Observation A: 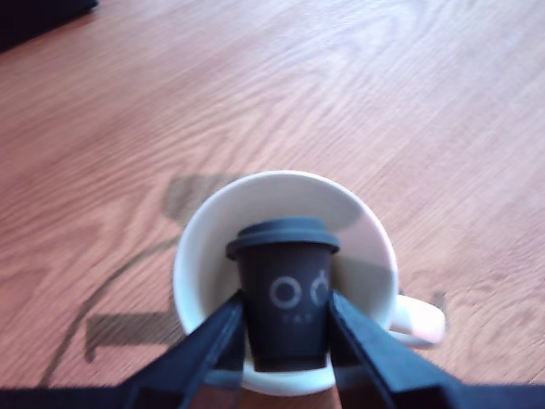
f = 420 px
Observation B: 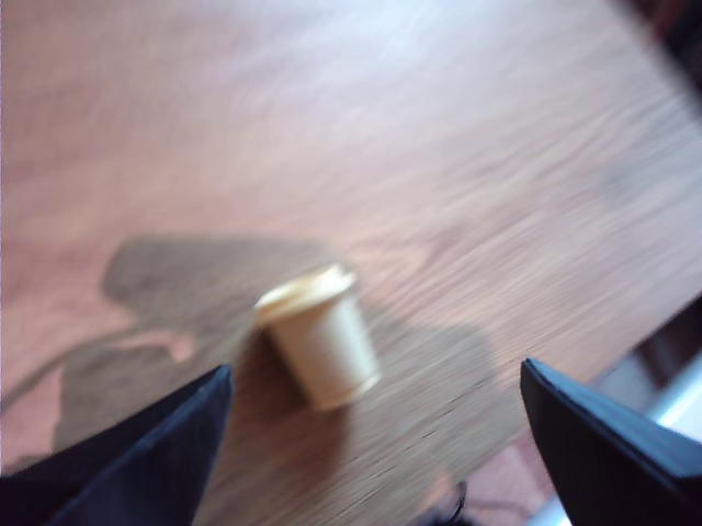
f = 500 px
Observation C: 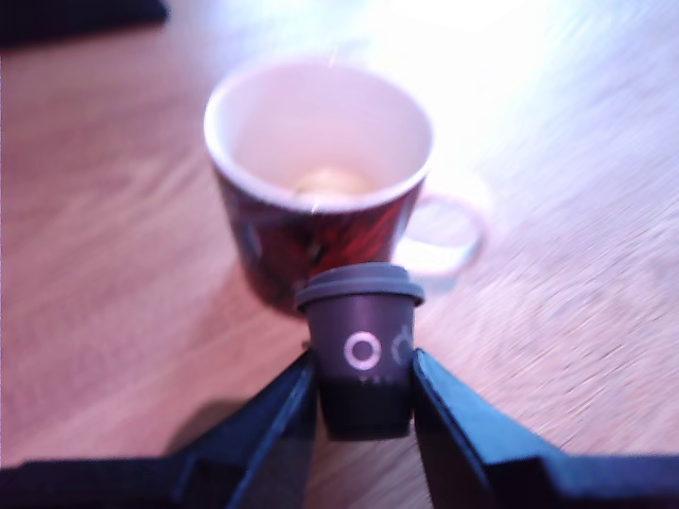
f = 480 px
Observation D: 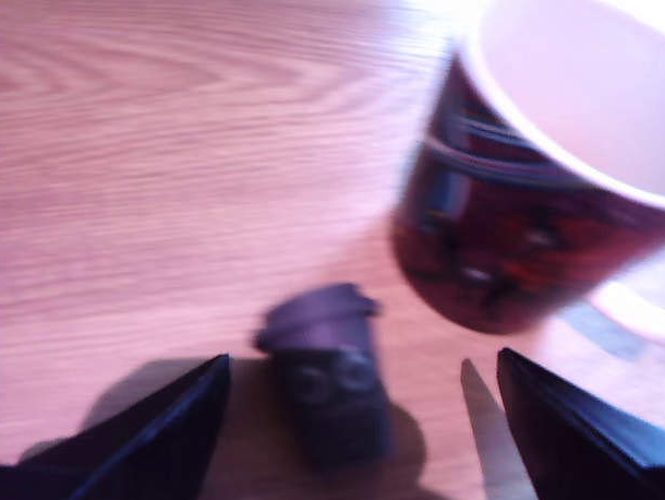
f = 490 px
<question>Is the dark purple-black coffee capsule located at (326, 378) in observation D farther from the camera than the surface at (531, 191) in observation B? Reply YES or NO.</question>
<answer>NO.</answer>
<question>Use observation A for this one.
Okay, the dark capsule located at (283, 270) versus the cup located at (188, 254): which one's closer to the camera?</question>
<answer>The dark capsule.</answer>
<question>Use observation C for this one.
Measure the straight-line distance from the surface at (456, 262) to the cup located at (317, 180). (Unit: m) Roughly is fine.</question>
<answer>Approx. 0.07 m.</answer>
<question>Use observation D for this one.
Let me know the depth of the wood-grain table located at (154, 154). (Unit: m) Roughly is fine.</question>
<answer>Approx. 0.18 m.</answer>
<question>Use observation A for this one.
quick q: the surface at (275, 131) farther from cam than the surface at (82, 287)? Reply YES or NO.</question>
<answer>YES.</answer>
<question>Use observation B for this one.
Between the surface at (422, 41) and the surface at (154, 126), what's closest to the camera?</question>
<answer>The surface at (154, 126).</answer>
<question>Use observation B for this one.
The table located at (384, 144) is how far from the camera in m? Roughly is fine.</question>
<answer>Approx. 0.22 m.</answer>
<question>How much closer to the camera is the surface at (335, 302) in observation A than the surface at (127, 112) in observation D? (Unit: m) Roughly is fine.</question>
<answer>0.07 m.</answer>
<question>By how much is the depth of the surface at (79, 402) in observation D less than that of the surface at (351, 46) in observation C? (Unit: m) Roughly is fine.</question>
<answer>0.22 m.</answer>
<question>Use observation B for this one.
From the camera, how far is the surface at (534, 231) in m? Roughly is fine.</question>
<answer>Approx. 0.23 m.</answer>
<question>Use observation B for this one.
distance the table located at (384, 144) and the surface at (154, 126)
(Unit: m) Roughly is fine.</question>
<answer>Approx. 0.09 m.</answer>
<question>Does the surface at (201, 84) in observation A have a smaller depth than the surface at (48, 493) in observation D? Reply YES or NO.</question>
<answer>NO.</answer>
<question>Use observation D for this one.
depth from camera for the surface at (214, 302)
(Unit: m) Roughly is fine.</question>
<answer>Approx. 0.15 m.</answer>
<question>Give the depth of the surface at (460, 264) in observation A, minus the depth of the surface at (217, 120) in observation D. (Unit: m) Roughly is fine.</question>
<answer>0.05 m.</answer>
